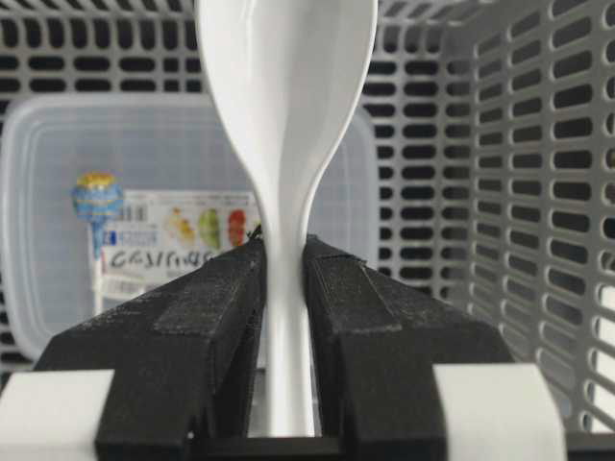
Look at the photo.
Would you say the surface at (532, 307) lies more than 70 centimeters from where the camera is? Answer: No.
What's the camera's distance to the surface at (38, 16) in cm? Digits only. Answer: 39.2
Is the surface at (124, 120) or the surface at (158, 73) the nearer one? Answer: surface at (124, 120)
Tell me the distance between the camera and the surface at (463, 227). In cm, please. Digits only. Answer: 43.5
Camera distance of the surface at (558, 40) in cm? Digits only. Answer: 32.7
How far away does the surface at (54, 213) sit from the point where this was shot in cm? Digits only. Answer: 33.7
